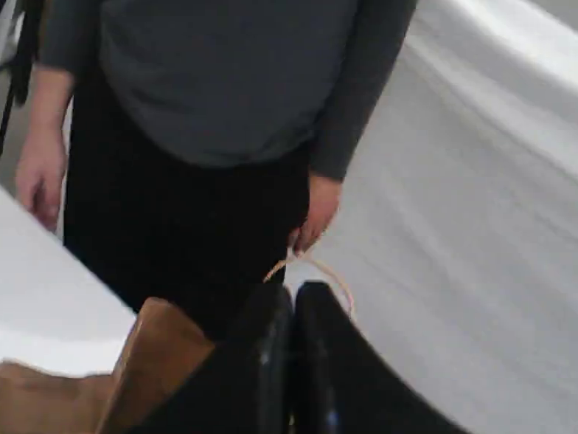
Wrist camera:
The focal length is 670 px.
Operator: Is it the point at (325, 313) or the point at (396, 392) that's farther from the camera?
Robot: The farther one is the point at (325, 313).
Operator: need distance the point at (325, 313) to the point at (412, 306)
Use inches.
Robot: Just about 33.0 inches.
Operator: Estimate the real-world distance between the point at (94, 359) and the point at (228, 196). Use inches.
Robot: That's roughly 11.3 inches.
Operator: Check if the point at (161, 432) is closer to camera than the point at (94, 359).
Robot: yes
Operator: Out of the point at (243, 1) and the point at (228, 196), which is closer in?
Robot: The point at (243, 1) is the nearer one.
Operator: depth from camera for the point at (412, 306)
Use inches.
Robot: About 36.1 inches from the camera.
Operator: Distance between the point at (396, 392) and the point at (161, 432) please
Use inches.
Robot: Looks like 1.1 inches.
